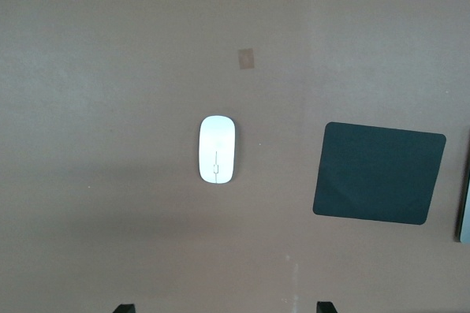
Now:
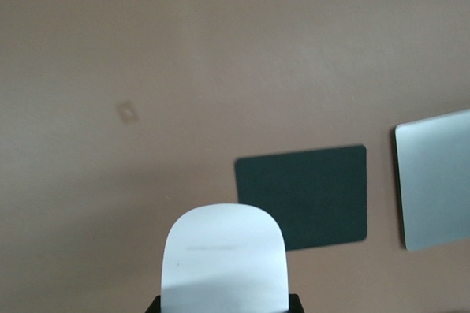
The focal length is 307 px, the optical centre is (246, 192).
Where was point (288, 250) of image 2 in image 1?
[351, 217]
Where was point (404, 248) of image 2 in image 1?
[457, 240]
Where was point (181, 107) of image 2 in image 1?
[294, 65]
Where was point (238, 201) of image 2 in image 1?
[320, 160]
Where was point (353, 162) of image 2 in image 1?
[431, 148]
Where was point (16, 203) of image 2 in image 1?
[127, 118]
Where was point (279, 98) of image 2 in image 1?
[381, 76]
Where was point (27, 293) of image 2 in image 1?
[113, 202]
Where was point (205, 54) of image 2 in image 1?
[327, 22]
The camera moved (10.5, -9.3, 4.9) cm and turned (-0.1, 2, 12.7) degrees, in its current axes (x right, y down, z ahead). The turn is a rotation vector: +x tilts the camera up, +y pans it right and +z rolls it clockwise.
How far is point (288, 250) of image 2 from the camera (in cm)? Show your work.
Match in image 1: (351, 217)
Lens distortion: small
Corrected for the turn = (351, 217) rotated by (0.1, -2, -12.7) degrees = (342, 194)
Shift in y = 194 - 250 = -56 px
Pixels from centre = 194 - 192 = 2 px
Depth = (focal length * move down - pixels from centre * move ahead) / shift = (307 * (-9.3) - 2 * 4.9) / (-56) = (-2855.1 - 9.8) / (-56) = -2864.9 / (-56) = 51.2 cm
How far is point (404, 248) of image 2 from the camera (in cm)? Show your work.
Match in image 1: (457, 240)
Lens distortion: small
Corrected for the turn = (457, 240) rotated by (0.1, -2, -12.7) degrees = (447, 193)
Shift in y = 193 - 248 = -55 px
Pixels from centre = 193 - 192 = 1 px
Depth = (focal length * move down - pixels from centre * move ahead) / shift = (307 * (-9.3) - 1 * 4.9) / (-55) = (-2855.1 - 4.9) / (-55) = -2860 / (-55) = 52.0 cm
